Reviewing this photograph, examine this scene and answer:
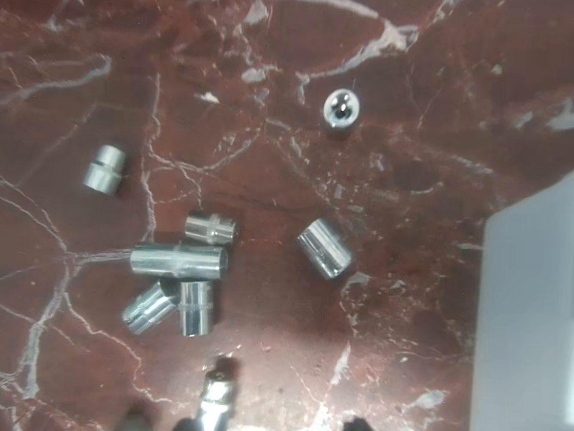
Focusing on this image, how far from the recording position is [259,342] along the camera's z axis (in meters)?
0.18

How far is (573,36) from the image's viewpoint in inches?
7.03

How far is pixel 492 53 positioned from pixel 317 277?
0.442ft

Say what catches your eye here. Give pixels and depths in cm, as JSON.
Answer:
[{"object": "box", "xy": [522, 308], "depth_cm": 12.5}]

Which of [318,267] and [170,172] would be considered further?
[170,172]

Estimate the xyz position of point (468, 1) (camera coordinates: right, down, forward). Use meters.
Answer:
(0.090, -0.099, 0.185)

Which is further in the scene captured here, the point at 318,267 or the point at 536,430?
the point at 318,267

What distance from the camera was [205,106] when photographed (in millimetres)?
194

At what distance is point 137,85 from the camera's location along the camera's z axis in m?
0.20

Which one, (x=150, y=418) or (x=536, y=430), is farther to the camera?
(x=150, y=418)

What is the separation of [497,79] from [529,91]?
0.02 m

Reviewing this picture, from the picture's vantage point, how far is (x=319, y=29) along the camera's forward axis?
0.19m

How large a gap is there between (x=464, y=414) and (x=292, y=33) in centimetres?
20.0

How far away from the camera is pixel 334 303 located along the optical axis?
0.18 m

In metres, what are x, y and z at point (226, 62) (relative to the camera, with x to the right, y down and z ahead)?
(-0.034, -0.078, 0.195)

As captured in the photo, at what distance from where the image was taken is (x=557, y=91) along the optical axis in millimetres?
177

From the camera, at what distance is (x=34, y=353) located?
19.1 centimetres

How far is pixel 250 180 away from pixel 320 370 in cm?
10.0
